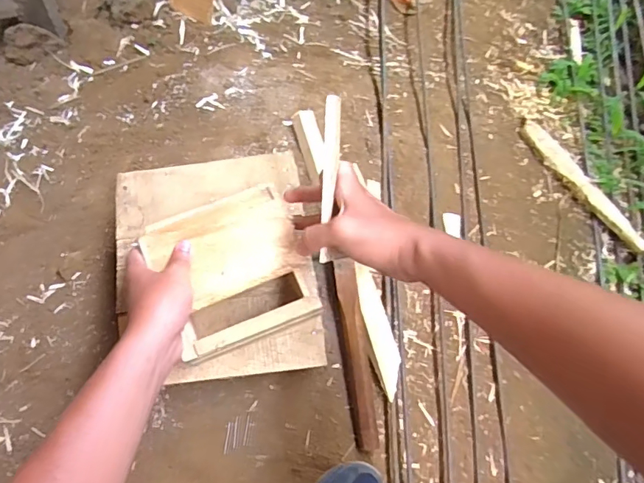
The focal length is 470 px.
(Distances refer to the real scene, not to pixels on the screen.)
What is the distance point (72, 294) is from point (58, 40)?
1.628 ft

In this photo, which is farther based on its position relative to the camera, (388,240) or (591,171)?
(591,171)

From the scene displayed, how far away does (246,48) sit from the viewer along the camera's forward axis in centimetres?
83.8

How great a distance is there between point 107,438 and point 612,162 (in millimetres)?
978

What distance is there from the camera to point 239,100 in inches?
29.10

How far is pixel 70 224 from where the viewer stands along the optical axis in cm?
67.8

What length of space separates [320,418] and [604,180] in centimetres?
69.4

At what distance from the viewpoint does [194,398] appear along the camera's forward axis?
588 millimetres

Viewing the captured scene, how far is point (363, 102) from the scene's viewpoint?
85.2 cm

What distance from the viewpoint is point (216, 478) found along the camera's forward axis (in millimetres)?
559

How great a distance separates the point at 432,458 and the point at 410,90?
2.094 feet

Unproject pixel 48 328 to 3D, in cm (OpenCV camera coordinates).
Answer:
(-39.4, 12.5, 62.5)

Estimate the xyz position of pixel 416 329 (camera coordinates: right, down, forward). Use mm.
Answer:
(139, 135, 738)

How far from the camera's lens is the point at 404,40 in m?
1.014

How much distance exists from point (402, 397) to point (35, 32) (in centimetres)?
83.8

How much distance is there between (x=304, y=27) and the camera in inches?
35.94

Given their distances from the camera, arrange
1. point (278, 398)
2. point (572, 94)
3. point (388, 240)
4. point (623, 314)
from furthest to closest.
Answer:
point (572, 94) → point (278, 398) → point (388, 240) → point (623, 314)

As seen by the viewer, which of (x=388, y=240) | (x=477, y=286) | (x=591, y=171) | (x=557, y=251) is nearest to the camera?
(x=477, y=286)

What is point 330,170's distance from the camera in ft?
1.415

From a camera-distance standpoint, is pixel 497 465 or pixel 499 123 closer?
pixel 497 465

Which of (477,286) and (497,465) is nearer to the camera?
(477,286)

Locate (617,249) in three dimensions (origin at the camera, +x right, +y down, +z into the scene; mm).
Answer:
(494, 17, 882)

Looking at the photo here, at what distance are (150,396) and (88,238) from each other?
0.400 metres
